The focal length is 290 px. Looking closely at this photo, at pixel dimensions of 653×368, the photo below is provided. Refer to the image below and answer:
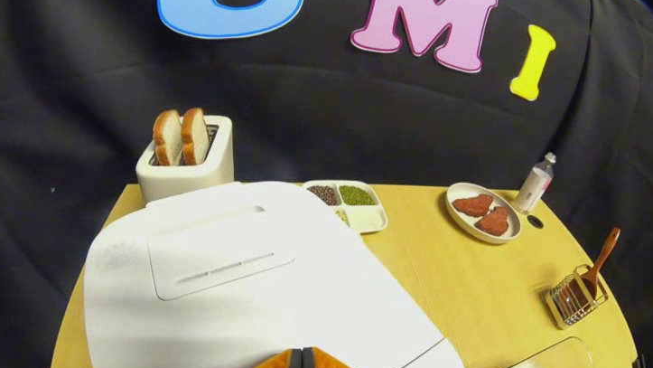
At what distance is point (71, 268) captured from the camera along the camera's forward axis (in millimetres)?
580

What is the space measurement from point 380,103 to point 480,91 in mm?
258

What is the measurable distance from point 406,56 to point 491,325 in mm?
600

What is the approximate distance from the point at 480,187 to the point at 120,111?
840 millimetres

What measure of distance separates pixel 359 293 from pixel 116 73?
1.929 ft

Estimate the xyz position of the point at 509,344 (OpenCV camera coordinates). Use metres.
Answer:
(0.300, 0.265, 0.317)

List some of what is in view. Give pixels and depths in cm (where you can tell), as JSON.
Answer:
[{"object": "spoon", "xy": [592, 274]}, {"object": "toaster", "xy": [188, 180], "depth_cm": 36.1}, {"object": "wooden table", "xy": [468, 297], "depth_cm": 40.2}, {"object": "white rice cooker", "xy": [241, 297], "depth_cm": 16.9}, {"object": "small bottle", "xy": [536, 183], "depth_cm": 59.2}]

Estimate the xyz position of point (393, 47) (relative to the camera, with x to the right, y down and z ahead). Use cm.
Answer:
(14.5, -32.9, 53.7)

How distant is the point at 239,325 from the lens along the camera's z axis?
0.150 metres

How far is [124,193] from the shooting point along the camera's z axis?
529 mm

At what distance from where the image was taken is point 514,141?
2.162 feet

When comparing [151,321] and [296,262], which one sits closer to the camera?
[151,321]

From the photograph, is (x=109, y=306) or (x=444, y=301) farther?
(x=444, y=301)

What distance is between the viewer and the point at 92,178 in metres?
0.517

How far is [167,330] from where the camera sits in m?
0.136

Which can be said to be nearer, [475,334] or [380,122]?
[475,334]

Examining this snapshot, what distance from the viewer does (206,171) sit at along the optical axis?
369 millimetres

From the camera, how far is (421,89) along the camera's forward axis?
1.989 ft
